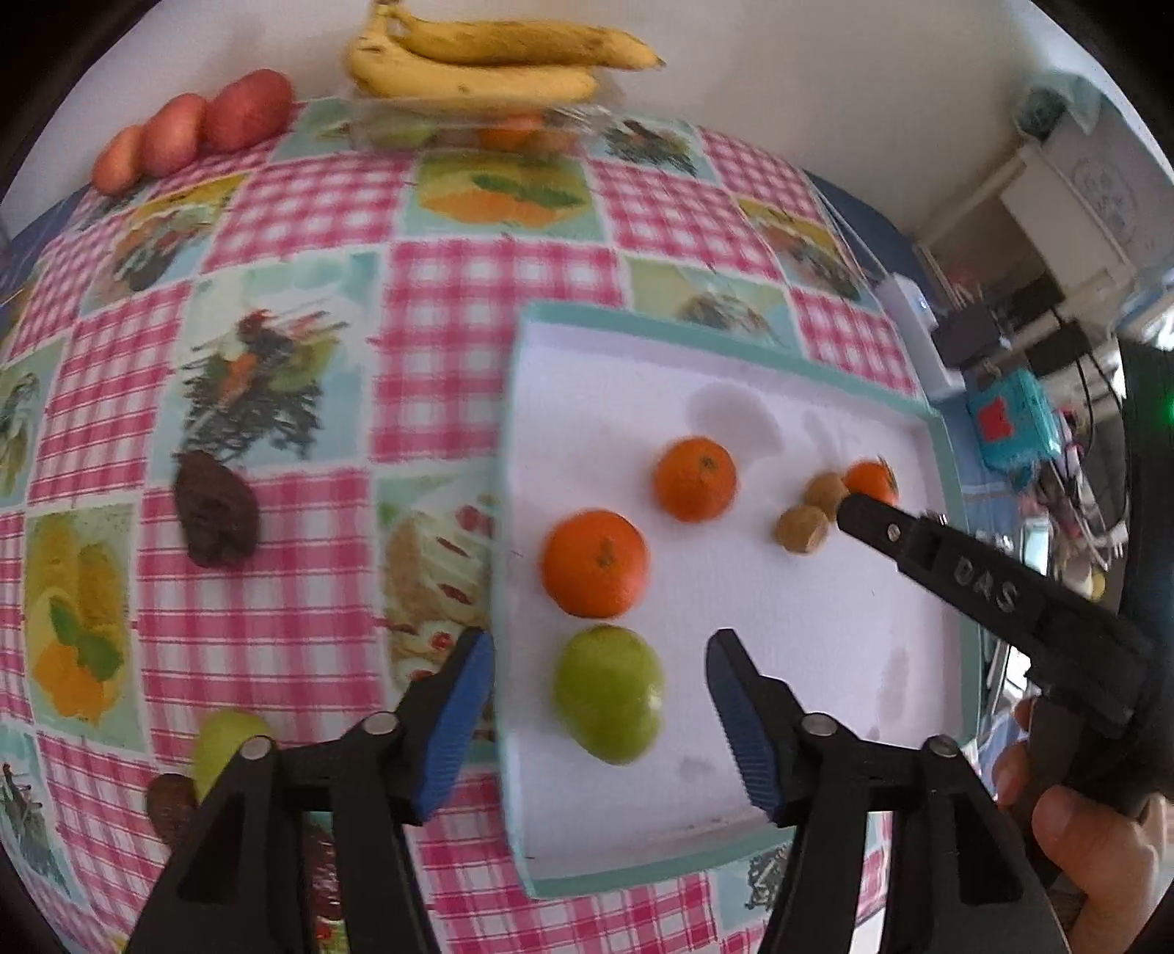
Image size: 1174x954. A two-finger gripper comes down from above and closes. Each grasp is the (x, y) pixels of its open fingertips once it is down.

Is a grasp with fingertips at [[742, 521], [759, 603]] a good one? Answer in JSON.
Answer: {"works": false, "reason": "misses"}

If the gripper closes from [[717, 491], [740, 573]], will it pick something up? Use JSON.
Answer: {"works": false, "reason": "misses"}

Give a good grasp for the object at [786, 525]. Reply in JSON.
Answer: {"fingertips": [[773, 492], [801, 578]]}

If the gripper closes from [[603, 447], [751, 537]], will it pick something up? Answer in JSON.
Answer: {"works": true}

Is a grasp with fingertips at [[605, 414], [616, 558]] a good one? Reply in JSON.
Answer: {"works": false, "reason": "misses"}

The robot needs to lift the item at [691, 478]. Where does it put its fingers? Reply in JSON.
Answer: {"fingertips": [[646, 434], [720, 543]]}

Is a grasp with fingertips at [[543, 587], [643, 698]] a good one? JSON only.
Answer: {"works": false, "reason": "too_narrow"}

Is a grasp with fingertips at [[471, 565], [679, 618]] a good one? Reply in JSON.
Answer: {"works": false, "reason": "blocked"}

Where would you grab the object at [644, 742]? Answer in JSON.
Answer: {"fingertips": [[519, 647], [660, 635]]}

